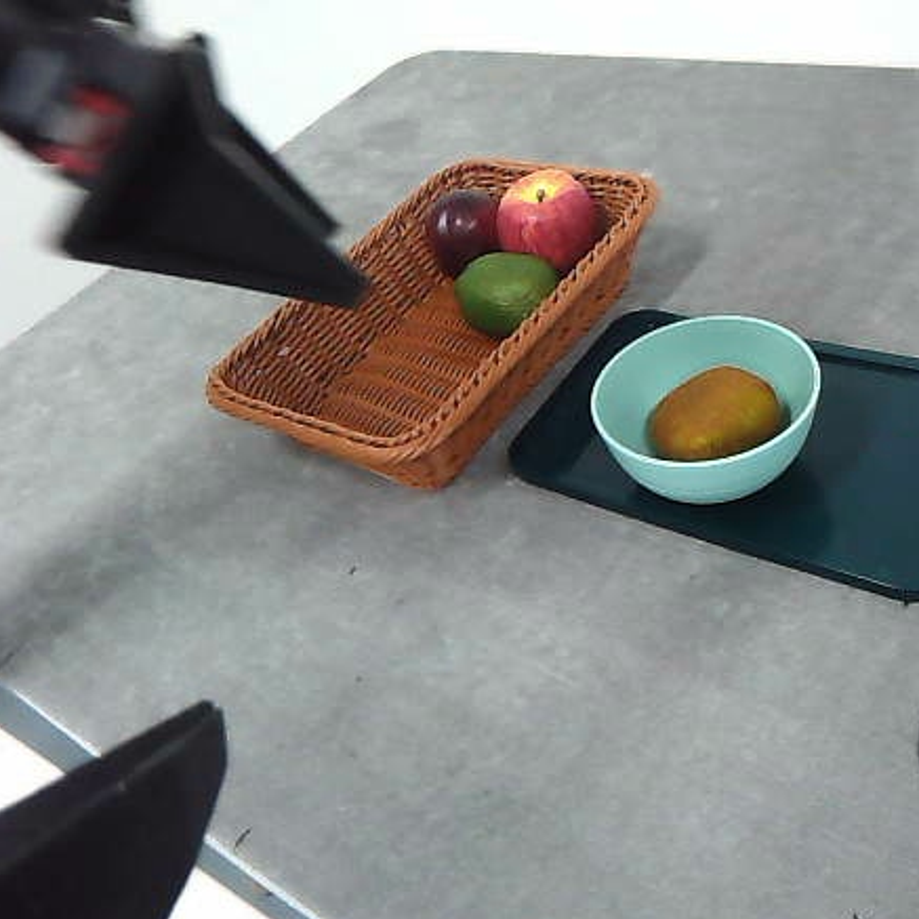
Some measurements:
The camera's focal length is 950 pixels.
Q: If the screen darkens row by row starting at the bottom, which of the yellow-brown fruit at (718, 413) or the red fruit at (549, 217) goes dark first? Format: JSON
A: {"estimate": "the yellow-brown fruit"}
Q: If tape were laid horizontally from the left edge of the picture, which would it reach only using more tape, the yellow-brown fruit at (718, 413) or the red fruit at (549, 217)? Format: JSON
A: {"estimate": "the yellow-brown fruit"}
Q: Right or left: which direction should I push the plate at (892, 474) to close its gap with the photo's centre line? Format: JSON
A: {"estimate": "left"}
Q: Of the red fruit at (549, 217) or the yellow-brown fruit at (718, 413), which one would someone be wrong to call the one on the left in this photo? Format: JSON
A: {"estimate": "the yellow-brown fruit"}
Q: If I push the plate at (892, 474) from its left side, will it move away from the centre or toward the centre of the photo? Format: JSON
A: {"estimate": "away from the centre"}
